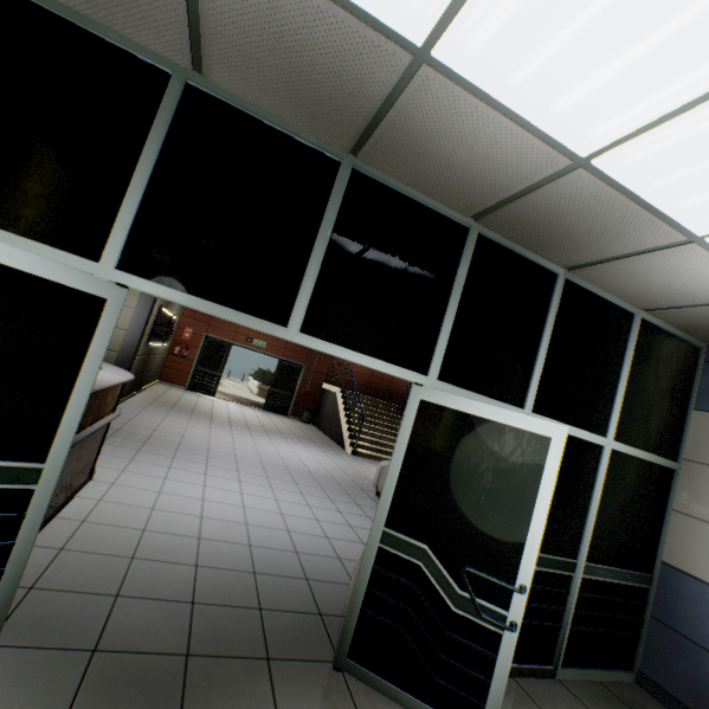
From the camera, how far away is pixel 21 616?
2.21 meters

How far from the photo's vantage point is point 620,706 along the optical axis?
122 inches

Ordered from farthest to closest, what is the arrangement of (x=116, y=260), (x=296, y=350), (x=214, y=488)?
(x=296, y=350) → (x=214, y=488) → (x=116, y=260)

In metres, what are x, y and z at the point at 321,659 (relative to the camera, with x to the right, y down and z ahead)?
(-0.22, 2.07, 2.59)

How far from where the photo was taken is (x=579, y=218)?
8.02 feet

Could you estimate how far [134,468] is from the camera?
4.98m

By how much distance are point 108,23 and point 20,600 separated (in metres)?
3.36

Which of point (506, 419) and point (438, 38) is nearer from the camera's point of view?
point (438, 38)

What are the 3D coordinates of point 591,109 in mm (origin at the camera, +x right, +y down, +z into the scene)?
(1047, -1082, 1664)

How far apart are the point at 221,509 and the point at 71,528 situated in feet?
5.20

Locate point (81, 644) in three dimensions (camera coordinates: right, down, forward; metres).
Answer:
(-1.53, 1.63, 2.14)

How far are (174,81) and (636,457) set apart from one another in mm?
4666

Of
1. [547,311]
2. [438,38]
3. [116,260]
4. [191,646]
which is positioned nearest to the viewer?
[438,38]

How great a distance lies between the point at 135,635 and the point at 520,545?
242cm

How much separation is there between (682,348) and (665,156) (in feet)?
9.15

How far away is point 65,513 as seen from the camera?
3.42 meters

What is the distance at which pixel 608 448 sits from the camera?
338cm

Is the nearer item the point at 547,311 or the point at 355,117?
the point at 355,117

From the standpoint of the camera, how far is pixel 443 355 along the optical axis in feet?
9.15

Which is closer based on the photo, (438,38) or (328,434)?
(438,38)

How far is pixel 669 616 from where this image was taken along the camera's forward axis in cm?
345

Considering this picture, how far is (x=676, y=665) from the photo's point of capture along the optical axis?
331 centimetres

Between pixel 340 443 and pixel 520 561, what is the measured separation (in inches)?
405
